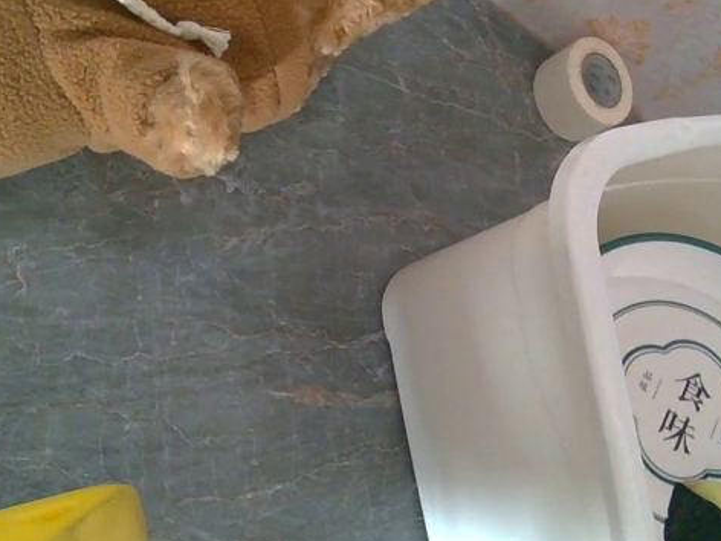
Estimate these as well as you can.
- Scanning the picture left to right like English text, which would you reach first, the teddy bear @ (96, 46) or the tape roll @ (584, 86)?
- The teddy bear
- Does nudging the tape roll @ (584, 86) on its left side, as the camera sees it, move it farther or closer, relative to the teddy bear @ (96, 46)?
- Farther
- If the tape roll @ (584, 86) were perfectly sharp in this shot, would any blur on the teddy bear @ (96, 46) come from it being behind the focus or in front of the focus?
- In front of the focus
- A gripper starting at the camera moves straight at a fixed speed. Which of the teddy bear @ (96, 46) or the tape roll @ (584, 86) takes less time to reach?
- The teddy bear
